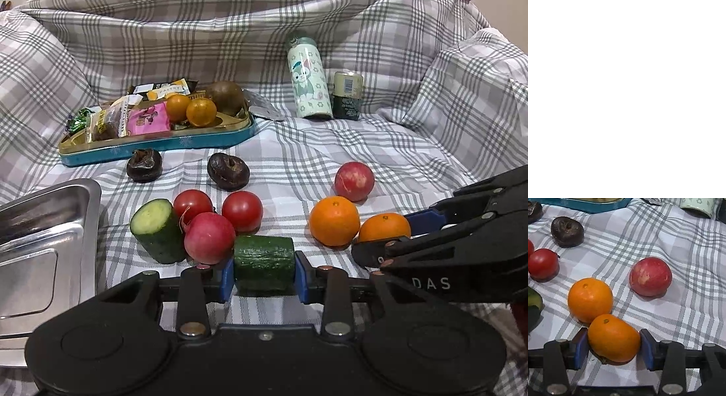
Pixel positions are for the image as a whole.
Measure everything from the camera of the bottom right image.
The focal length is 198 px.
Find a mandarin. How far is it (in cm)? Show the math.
Pixel: (613, 338)
Edge pixels: (589, 326), (637, 352)
Size in pixels = √((637 − 589)² + (352 − 326)²) = 55 px
Actual size ≈ 3.7 cm
Depth = focal length × actual size ÷ size in pixels = 198 × 3.7 ÷ 55 = 13.3 cm
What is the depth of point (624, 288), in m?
0.207
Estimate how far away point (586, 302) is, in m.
0.164
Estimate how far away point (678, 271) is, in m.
0.228
